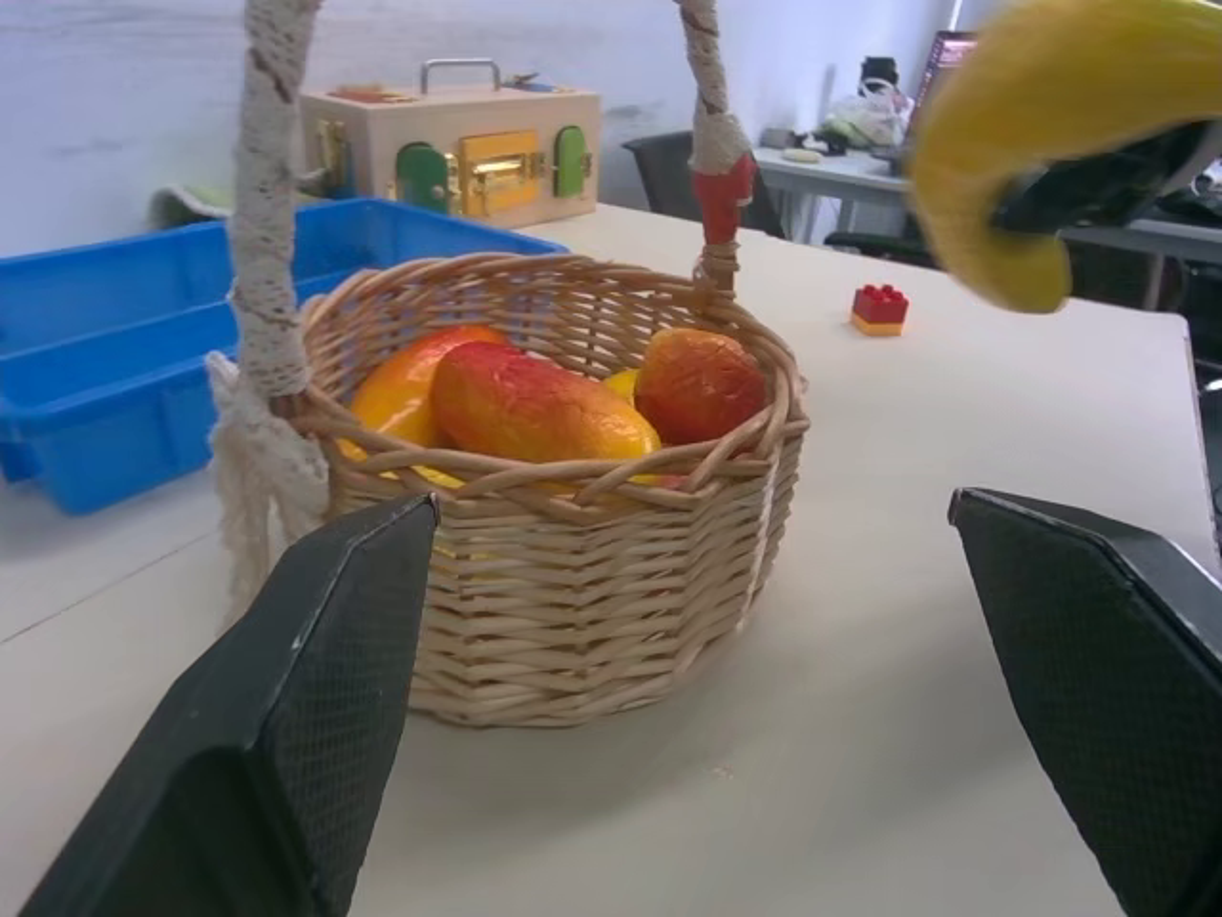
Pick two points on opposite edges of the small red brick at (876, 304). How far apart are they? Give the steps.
Actual size: about 4.1 cm
Opposite edges: (854, 304), (907, 304)
Size in the image = 907 - 854 = 53 px
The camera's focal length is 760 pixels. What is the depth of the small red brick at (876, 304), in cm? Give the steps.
Distance from the camera = focal length * actual size / size in the image = 760 * 4.1 / 53 = 58.8 cm
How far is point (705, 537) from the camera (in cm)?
22.3
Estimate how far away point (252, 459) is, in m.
0.209
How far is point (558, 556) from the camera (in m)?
0.208
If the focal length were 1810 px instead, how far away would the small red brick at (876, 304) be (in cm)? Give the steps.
Distance from the camera = focal length * actual size / size in the image = 1810 * 4.1 / 53 = 140.0 cm
